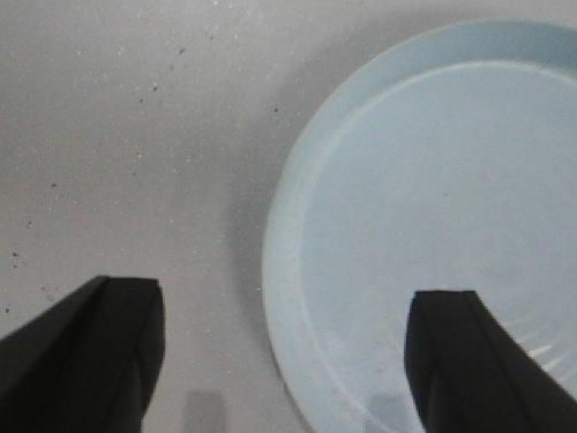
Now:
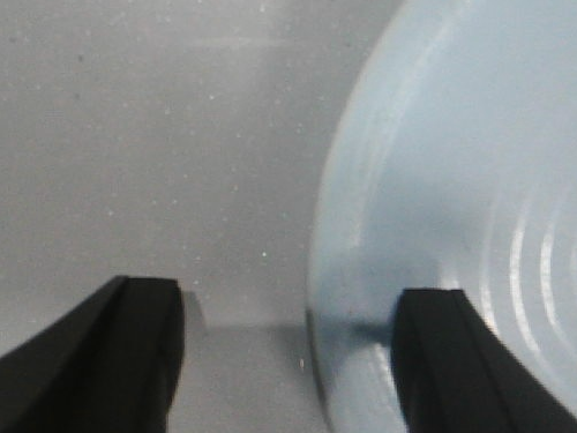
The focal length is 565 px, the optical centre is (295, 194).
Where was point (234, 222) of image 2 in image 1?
[218, 247]
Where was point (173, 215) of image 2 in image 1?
[183, 243]
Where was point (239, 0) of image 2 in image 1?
[224, 124]
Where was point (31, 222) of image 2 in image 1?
[99, 247]
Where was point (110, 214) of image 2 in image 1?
[145, 242]
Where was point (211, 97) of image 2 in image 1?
[207, 175]
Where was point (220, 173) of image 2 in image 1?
[211, 219]
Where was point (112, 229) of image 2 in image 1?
[146, 251]
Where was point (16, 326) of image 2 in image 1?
hidden
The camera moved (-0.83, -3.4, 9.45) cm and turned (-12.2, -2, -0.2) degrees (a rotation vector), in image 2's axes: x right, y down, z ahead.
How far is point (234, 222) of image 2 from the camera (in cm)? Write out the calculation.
Same point in image 1: (218, 247)
Lens distortion: small
Without the rotation = (218, 247) rotated by (12.2, 2, 0.2) degrees = (238, 126)
Disparity in y = 126 - 222 = -96 px
Pixels from centre = 126 - 194 = -68 px
Depth = (focal length · move down - pixels from centre · move ahead) / disparity = (565 · (-3.4) - (-68) · 9.45) / (-96) = (-1921 - (-642.6)) / (-96) = -1278.4 / (-96) = 13.3 cm
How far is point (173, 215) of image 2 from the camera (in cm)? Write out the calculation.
Same point in image 1: (183, 243)
Lens distortion: small
Without the rotation = (183, 243) rotated by (12.2, 2, 0.2) degrees = (203, 122)
Disparity in y = 122 - 215 = -93 px
Pixels from centre = 122 - 194 = -72 px
Depth = (focal length · move down - pixels from centre · move ahead) / disparity = (565 · (-3.4) - (-72) · 9.45) / (-93) = (-1921 - (-680.4)) / (-93) = -1240.6 / (-93) = 13.3 cm
